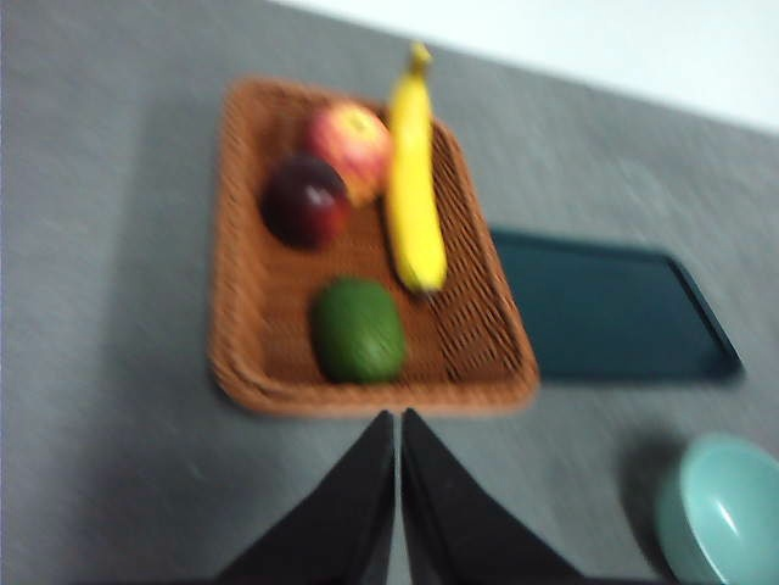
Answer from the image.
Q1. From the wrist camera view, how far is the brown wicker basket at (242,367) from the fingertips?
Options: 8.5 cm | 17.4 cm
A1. 17.4 cm

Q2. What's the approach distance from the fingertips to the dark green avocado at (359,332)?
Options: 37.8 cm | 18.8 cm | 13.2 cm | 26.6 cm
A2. 18.8 cm

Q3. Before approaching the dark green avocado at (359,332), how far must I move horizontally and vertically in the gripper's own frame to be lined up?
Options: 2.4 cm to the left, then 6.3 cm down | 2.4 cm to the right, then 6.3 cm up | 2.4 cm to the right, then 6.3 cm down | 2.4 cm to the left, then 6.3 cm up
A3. 2.4 cm to the left, then 6.3 cm down

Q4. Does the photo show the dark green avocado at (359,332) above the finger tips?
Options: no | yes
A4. yes

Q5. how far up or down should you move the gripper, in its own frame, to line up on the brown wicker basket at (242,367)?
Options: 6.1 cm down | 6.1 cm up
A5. 6.1 cm down

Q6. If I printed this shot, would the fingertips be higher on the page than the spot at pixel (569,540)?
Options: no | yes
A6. yes

